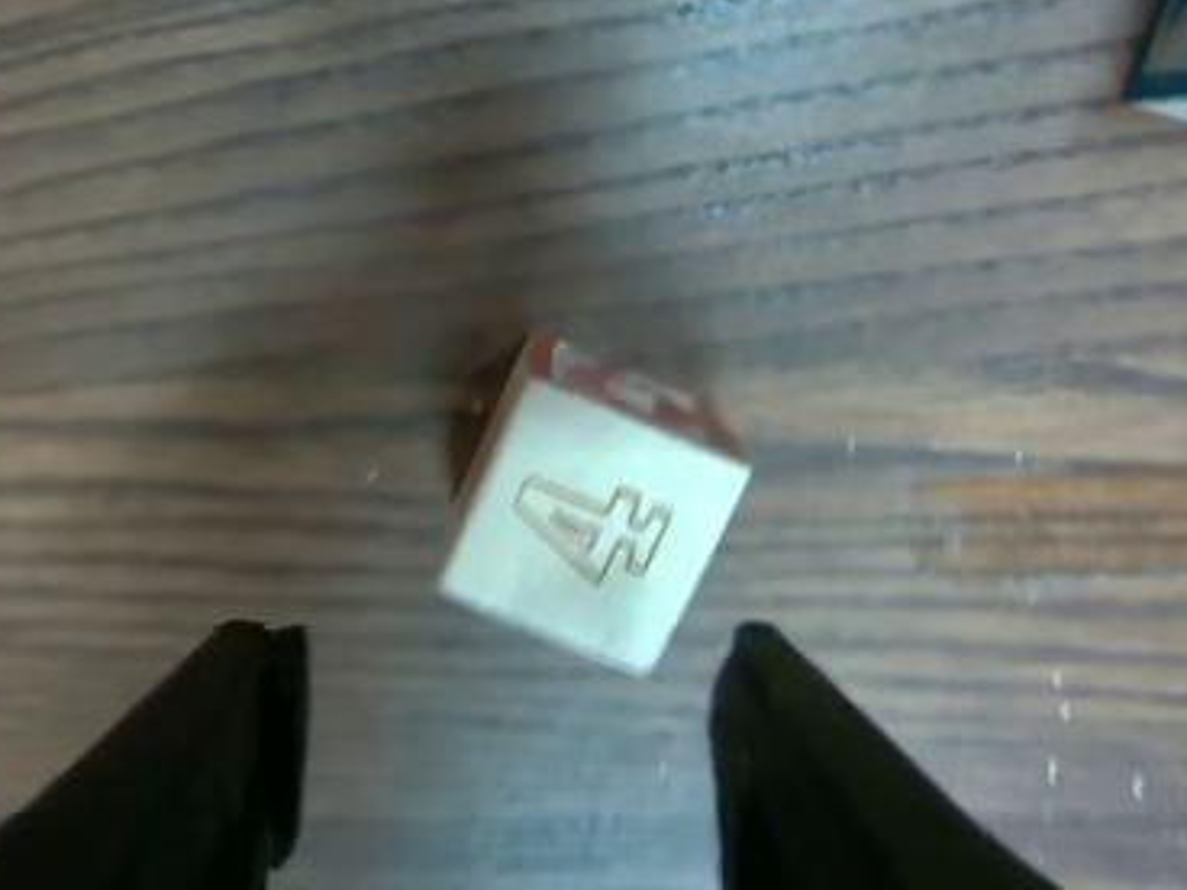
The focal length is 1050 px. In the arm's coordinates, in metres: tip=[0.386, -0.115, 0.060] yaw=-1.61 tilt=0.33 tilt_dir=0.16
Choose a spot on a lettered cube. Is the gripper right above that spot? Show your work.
Lettered cube: at (611, 469)
Spot straight below the gripper: (484, 557)
Error right in the image ≈ 0.016 m
Error up in the image ≈ 0.012 m
Image right, in the arm's axes = (cos(yaw), sin(yaw)) = (cos(-1.61), sin(-1.61)) = (-0.039, -0.999)
Image up, in the arm's axes = (-sin(yaw), cos(yaw)) = (0.999, -0.039)
Move = error right × image right + error up × image up = 0.016 × (-0.039, -0.999) + 0.012 × (0.999, -0.039) = (0.011, -0.016) m
Goal = tip + move = (0.386, -0.115) + (0.011, -0.016) = (0.397, -0.131) m
Length of the move = √(0.011² + (-0.016)²) = 0.019 m
Lined up (within 0.02 m)? 0.019 < 0.02, so yes
